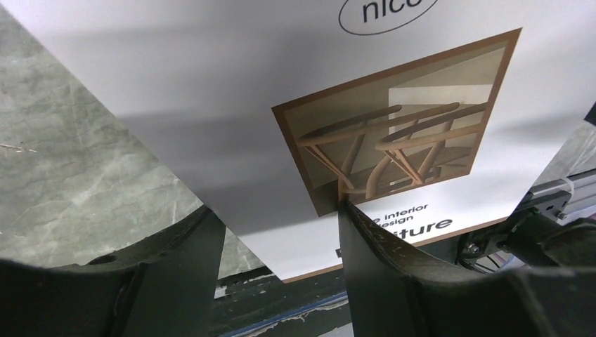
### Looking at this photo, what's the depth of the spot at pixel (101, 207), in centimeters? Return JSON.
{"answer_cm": 17}

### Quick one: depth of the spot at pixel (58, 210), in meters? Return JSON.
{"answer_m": 0.17}

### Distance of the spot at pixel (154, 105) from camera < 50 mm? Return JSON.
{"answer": false}

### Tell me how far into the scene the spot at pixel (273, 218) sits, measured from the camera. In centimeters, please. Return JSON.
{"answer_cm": 14}

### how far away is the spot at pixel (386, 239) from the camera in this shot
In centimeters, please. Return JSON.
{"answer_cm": 9}

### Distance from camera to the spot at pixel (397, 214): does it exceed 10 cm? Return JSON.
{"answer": true}

